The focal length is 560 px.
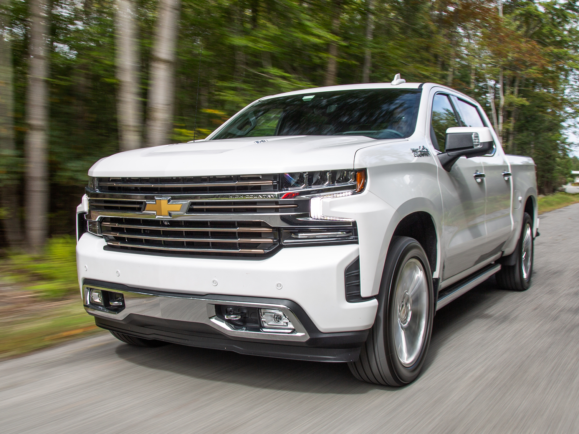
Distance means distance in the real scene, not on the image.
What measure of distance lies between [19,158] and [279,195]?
5017 mm

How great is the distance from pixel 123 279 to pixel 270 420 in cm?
110

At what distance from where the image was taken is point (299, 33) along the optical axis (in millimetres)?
8781

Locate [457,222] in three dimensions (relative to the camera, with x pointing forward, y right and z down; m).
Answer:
(3.97, 1.20, 0.04)

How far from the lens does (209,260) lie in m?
2.79

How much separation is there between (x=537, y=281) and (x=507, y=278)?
2.88 feet

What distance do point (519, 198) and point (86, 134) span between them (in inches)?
219

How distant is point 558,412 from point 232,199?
6.35 ft

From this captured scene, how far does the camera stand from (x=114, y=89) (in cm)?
867

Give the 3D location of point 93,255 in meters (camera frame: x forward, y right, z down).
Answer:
(3.23, -1.13, 0.22)

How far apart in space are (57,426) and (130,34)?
4741 mm

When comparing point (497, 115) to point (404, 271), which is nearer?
point (404, 271)

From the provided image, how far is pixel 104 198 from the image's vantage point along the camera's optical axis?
3.26 metres

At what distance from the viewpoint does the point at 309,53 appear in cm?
930

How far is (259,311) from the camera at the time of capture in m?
2.75

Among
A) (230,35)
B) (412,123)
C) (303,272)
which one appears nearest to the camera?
(303,272)

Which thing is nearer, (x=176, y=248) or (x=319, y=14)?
(x=176, y=248)

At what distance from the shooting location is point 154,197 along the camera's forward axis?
298 cm

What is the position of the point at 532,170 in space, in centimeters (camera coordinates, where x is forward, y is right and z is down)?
(631, 276, -53)

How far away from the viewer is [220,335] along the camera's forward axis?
2859 mm

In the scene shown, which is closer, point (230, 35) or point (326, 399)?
point (326, 399)

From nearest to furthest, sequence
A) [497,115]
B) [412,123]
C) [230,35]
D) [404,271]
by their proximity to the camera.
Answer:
[404,271] < [412,123] < [230,35] < [497,115]

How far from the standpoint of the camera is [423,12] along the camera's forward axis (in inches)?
497
